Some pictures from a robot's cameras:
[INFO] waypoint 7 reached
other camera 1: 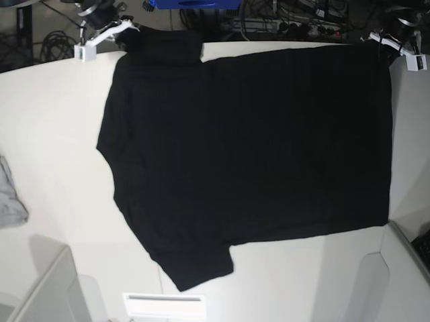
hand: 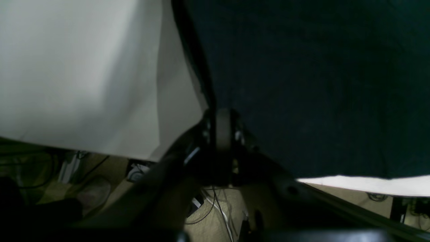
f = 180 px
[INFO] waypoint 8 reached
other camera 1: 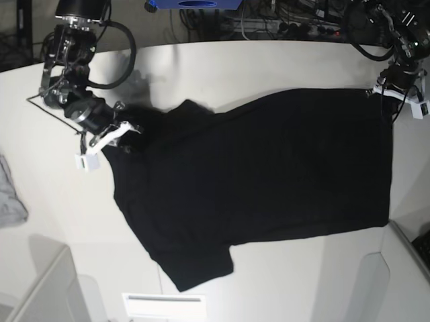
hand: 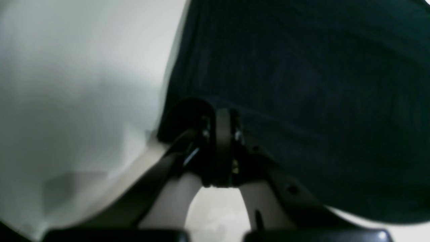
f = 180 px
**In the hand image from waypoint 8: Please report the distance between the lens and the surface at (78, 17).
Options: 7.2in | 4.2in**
7.2in

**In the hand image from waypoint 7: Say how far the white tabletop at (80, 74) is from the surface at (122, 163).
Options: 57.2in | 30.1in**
30.1in

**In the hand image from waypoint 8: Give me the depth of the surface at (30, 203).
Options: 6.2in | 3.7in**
6.2in

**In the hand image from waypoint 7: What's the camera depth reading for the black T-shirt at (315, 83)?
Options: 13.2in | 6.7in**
6.7in

